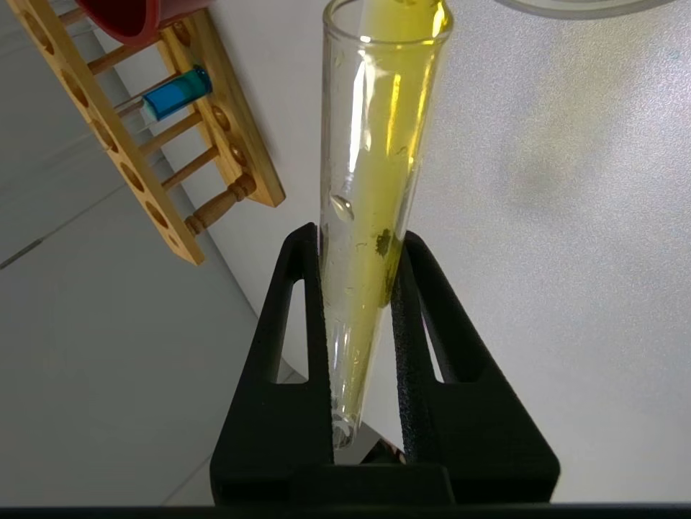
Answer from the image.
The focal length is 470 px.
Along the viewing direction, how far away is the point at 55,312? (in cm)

48.1 cm

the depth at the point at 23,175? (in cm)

42.1 cm

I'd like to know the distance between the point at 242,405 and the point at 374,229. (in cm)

5.1 cm

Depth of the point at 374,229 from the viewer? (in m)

0.109 m

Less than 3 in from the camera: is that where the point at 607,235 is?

no

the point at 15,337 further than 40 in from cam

no

